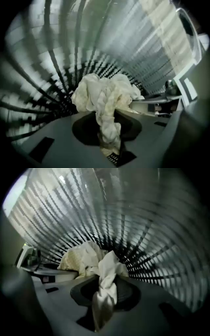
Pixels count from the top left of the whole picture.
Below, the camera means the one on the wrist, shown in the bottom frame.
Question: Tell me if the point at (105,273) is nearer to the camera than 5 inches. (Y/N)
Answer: Y

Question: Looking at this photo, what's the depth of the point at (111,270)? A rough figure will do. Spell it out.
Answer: four inches

